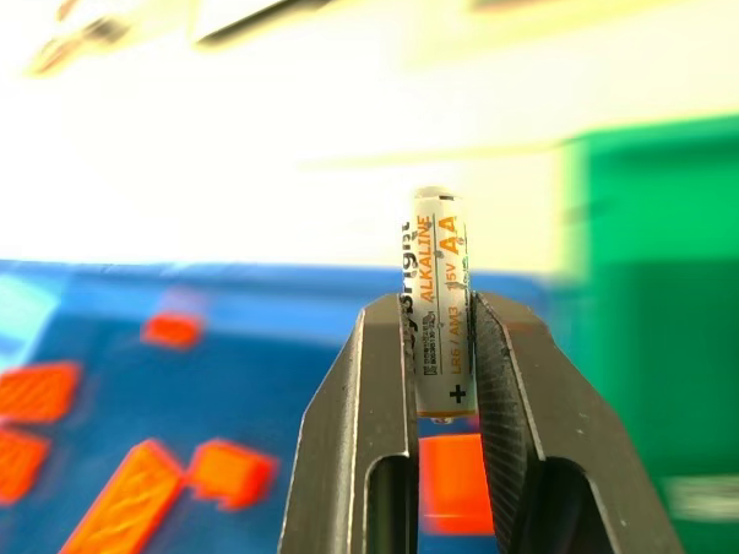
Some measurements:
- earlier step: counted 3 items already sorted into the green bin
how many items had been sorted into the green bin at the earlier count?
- 3 items had been sorted into it.
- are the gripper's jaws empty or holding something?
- they're holding something between them.
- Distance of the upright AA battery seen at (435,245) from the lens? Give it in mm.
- ~94mm
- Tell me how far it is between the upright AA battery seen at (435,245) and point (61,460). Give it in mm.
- ~268mm
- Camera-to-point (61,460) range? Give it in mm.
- ~261mm
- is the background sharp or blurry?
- the background is quite blurry, while the things up close are sharp.
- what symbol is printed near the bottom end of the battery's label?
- a black plus sign
